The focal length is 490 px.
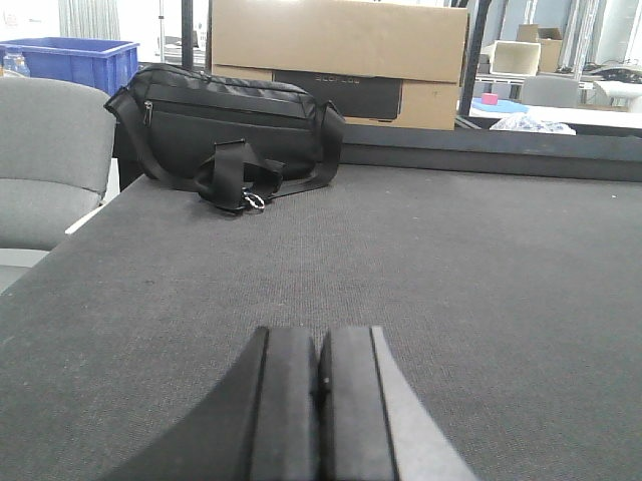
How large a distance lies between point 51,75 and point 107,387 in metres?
1.255

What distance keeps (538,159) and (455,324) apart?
604 mm

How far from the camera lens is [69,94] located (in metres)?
1.092

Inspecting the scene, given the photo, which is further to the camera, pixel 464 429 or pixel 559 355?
pixel 559 355

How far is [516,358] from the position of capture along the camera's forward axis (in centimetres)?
38.9

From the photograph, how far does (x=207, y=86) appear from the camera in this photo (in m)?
0.741

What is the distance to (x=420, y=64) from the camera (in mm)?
879

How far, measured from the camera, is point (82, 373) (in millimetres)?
342

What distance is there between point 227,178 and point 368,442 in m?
0.566

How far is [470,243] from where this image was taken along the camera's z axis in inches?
23.64

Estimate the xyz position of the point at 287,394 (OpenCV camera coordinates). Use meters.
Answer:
(-0.004, 0.029, 0.082)

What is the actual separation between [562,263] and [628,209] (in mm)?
299

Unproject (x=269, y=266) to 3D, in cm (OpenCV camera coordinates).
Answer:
(-4.0, 4.8, 50.7)

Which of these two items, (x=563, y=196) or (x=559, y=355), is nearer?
(x=559, y=355)

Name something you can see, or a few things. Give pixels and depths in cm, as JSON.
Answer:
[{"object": "belt", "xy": [229, 178], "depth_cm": 62.2}, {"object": "grey chair", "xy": [45, 160], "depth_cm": 110.5}, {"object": "blue bin", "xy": [75, 59], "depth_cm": 133.4}]

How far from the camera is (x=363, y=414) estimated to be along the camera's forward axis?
7.9 centimetres

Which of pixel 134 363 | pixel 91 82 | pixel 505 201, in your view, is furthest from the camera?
pixel 91 82

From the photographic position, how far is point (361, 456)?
7.0 cm
